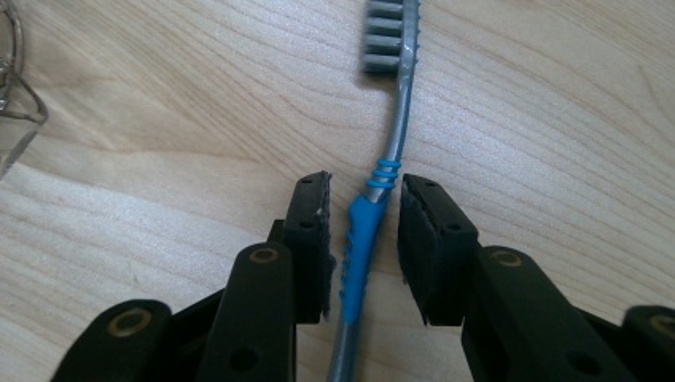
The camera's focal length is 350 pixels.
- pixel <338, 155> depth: 4.6 in
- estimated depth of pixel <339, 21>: 4.6 in
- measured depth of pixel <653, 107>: 4.8 in
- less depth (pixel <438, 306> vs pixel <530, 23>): pixel <438, 306>
